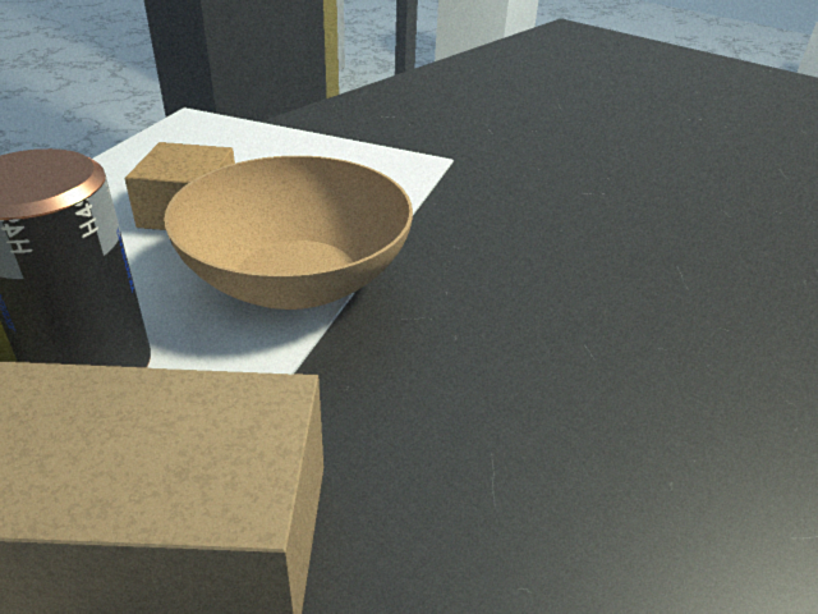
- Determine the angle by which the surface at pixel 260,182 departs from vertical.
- approx. 25 degrees
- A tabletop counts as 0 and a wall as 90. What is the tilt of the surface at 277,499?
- approx. 0 degrees
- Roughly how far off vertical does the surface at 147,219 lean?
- approx. 0 degrees
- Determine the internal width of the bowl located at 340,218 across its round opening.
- approx. 0.154 metres
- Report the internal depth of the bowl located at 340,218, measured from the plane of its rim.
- approx. 0.051 metres
